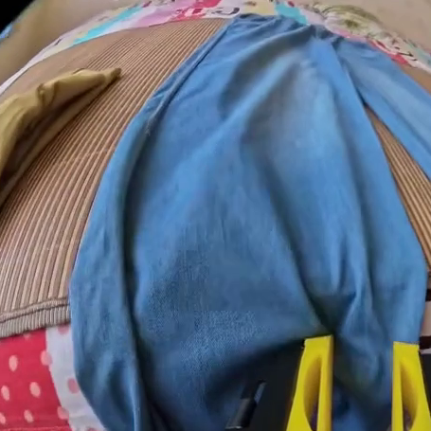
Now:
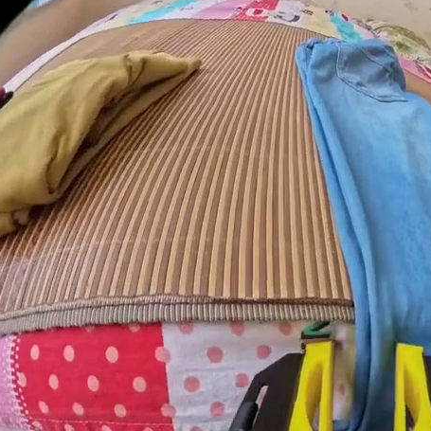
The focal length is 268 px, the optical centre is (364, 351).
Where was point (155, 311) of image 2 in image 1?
[43, 316]
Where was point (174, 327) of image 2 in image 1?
[58, 329]
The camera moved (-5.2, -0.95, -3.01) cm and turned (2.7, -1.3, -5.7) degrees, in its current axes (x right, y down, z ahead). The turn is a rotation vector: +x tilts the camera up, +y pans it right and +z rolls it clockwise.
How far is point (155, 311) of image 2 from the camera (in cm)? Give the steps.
Same point in image 1: (43, 316)
Lens distortion: too large to triangulate
Estimated depth: about 10.4 cm
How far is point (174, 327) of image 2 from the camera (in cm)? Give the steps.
Same point in image 1: (58, 329)
Lens distortion: too large to triangulate
Estimated depth: about 10.9 cm
